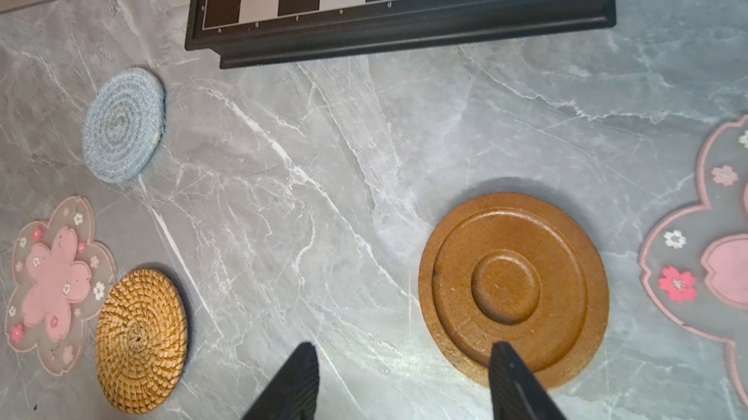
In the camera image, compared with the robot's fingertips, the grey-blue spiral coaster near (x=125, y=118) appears higher.
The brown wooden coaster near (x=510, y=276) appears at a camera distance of 212 millimeters.
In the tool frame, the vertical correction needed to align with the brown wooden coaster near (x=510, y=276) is 66 millimeters down.
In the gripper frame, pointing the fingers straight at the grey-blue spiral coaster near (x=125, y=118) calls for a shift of 266 millimeters left and 24 millimeters down.
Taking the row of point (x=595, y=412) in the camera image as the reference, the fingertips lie above it.
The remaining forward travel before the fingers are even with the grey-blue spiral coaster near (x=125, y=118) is 257 millimeters.
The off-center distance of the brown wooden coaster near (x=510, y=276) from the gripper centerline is 69 millimeters right.
